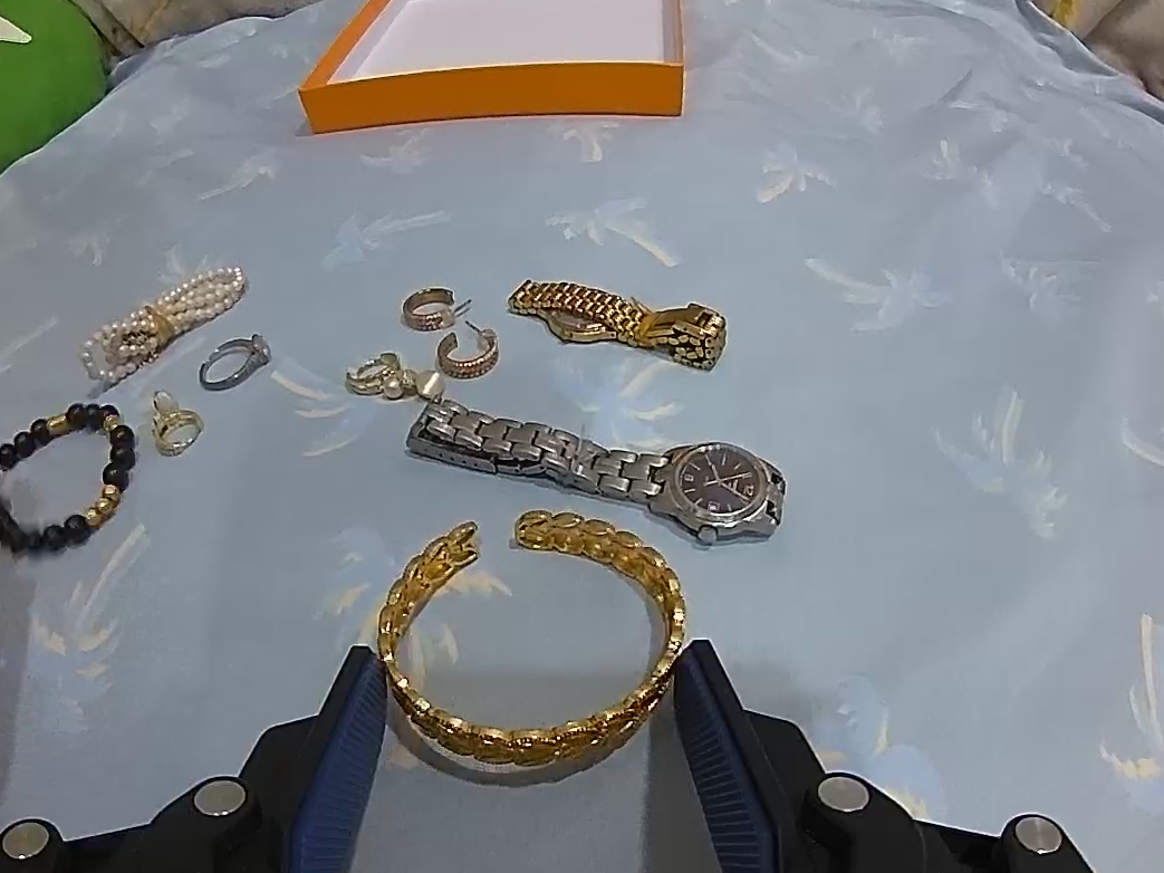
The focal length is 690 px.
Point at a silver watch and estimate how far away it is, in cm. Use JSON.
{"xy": [717, 490], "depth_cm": 15.1}
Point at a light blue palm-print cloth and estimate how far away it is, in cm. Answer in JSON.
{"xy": [1095, 550], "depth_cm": 13.3}
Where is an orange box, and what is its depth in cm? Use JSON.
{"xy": [549, 31], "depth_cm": 38.2}
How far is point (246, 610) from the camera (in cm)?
14.8
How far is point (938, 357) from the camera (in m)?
0.181
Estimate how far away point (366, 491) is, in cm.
16.7
